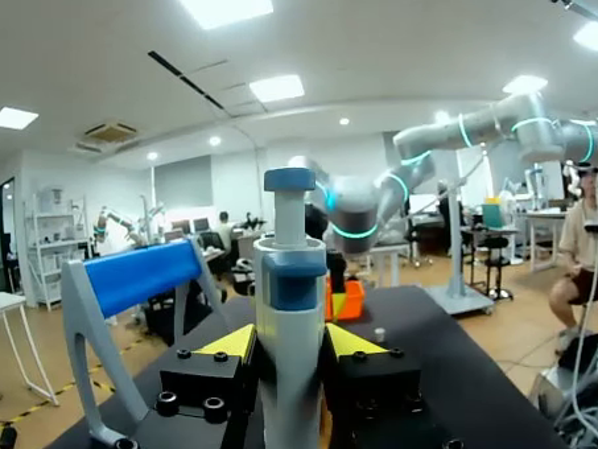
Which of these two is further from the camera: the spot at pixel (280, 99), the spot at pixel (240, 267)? The spot at pixel (280, 99).
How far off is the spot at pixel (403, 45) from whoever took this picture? 7.7 feet.
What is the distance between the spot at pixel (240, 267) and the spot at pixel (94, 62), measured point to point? 8.5 feet.
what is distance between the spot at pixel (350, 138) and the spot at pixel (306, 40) 11.2 feet.
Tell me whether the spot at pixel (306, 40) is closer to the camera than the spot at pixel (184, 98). Yes.
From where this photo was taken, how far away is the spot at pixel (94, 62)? 5.7 feet.
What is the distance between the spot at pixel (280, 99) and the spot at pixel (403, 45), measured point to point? 6.2 feet.
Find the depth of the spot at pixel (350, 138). 18.0 feet.
